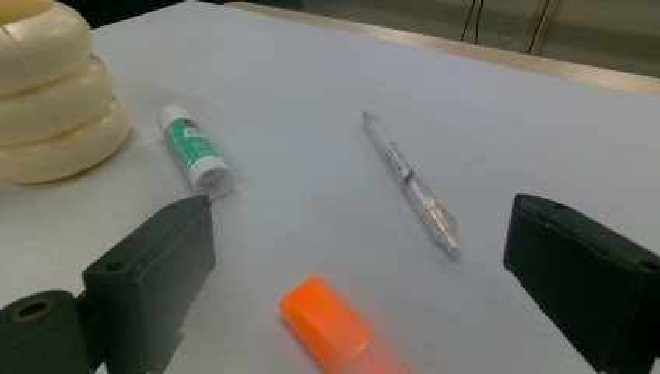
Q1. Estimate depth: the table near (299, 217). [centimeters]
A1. approx. 20.7 cm

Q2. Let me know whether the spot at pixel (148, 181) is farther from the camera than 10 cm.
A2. yes

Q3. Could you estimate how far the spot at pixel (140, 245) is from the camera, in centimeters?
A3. approx. 6.9 cm

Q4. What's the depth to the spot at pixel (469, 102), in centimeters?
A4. approx. 30.0 cm

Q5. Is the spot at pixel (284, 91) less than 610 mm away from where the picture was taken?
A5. yes

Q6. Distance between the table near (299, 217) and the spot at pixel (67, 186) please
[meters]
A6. approx. 0.169 m

